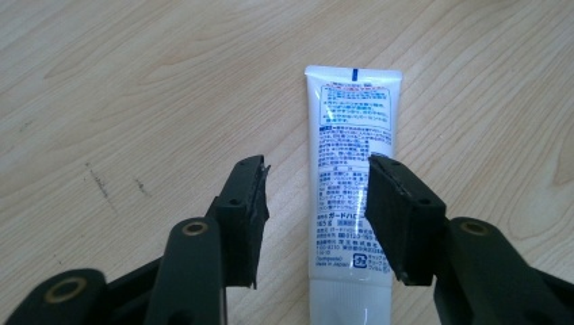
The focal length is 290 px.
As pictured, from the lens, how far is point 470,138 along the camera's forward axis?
0.182 m

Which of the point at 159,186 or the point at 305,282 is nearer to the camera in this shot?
the point at 305,282

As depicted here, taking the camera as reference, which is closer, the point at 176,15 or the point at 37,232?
the point at 37,232

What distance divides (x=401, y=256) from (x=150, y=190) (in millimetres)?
159

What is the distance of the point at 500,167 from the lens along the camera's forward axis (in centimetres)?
17.6

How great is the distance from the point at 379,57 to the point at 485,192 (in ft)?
0.357

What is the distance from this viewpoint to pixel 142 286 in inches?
2.55

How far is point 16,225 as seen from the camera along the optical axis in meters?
0.184

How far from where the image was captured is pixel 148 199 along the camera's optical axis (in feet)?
0.600

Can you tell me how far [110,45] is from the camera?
0.219 metres

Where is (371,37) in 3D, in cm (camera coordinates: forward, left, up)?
(20.6, -5.9, 8.9)

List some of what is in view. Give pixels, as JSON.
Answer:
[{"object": "tube", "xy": [351, 183]}]

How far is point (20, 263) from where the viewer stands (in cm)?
17.7

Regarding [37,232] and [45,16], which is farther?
[45,16]

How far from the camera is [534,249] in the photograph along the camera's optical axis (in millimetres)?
162

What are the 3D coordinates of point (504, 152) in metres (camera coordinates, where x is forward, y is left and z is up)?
(0.178, -0.133, 0.006)

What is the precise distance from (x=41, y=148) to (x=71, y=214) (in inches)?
2.17

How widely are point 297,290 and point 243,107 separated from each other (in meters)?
0.118
